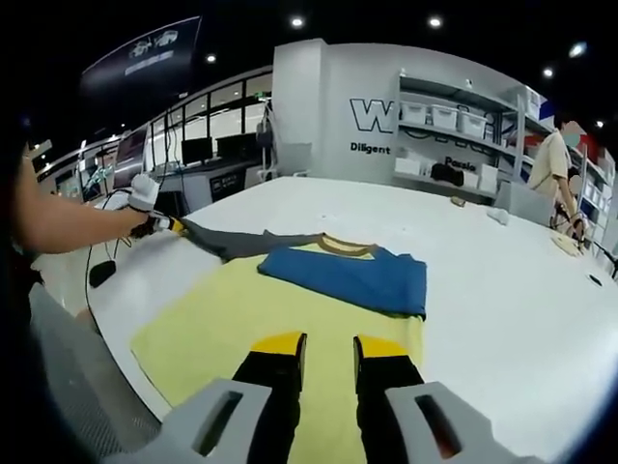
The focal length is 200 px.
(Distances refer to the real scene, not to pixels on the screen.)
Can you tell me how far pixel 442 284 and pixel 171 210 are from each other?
110.03 inches

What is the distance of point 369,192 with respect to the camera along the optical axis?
0.880 meters

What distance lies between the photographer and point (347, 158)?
255.1cm

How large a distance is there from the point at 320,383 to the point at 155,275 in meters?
0.375

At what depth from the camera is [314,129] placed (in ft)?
7.378

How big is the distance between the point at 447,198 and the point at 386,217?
1.874ft

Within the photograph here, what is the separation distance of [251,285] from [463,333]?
1.098 ft

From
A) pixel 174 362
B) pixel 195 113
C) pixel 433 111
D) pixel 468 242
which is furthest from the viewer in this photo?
pixel 195 113

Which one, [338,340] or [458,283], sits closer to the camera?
[338,340]

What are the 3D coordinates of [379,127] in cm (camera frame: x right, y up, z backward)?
(74.5, 148.2, -223.5)

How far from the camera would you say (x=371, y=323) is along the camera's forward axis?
249 mm

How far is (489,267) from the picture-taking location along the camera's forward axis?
0.358 metres

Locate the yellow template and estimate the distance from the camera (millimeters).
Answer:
[222,319], 244 millimeters

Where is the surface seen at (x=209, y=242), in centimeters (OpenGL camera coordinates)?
(-26.3, 0.2, -43.0)

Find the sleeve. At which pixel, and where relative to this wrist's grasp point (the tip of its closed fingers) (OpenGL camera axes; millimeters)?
(241,242), offset (-189, 57, -309)

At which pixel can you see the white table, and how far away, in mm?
[483, 290], 291 mm

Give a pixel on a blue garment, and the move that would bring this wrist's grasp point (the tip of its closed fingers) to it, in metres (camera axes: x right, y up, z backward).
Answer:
(357, 275), offset (0.050, 0.001, -0.204)

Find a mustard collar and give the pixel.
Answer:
[348, 246]

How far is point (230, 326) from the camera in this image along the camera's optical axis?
0.235m

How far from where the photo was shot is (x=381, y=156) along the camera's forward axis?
2394 millimetres

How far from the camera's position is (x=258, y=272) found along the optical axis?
343mm

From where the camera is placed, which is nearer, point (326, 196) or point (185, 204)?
point (326, 196)

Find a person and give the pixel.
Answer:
[555,164]
